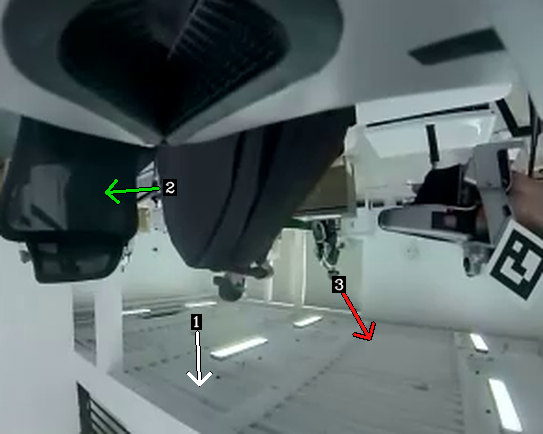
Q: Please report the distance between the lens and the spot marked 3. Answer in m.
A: Around 5.3 m.
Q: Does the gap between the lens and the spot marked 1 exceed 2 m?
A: yes
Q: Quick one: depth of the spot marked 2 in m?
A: Roughly 0.9 m.
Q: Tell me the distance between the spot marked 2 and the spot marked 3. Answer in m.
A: Around 5.6 m.
